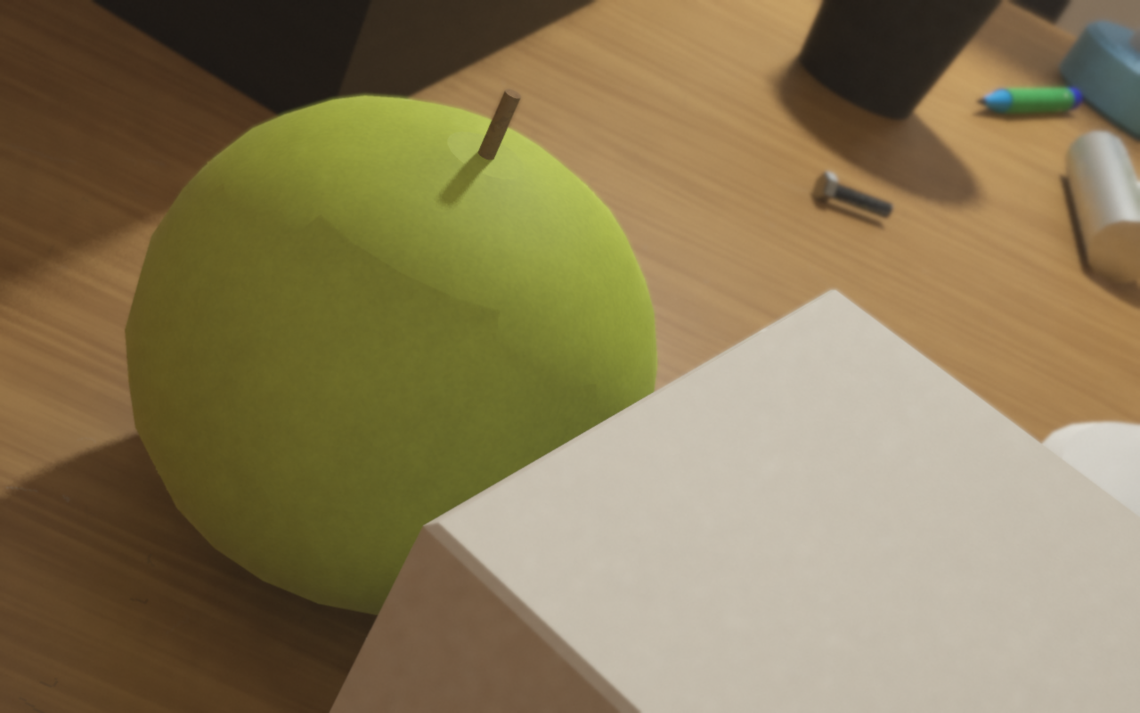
how far away is the marker seen at x=1031, y=100 from the camera in this shot
Answer in centimetres. Say it as you would aloud.
Sixty-three centimetres.
In this image, is point x=337, y=46 over 20 centimetres away from the camera?
Yep.
If I'm looking through this camera, how far away is the bolt seen at x=849, y=196? Answer in centimetres. Say it as you would aloud.
Forty-three centimetres.
Measure how far point x=480, y=131 and the marker seen at x=1031, y=100 are from each other. Answer in centimetres. Say it as you would aloud.
Fifty-two centimetres.
How far does point x=358, y=626 sit from the bolt seen at x=849, y=196? Answer in centimetres. Say it as you would aloud.
Twenty-eight centimetres.
Let me know the depth of point x=1024, y=440. Answer in centimetres. Say it as you would aloud.
Sixteen centimetres.
How far from the camera would you say point x=358, y=626 is? Answer in centimetres. Say it as you would aloud.
Twenty centimetres.
